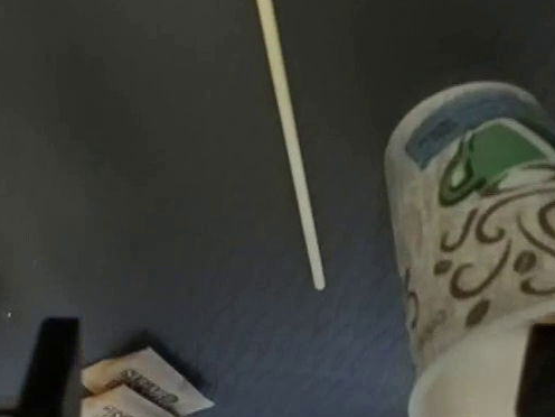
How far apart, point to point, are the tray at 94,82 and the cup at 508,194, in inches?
5.6 in
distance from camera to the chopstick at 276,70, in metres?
0.298 m
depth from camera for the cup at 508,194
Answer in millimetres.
257 mm
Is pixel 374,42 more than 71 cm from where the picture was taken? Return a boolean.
false
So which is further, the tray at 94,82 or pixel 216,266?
pixel 216,266
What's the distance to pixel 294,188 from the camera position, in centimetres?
33.9 cm
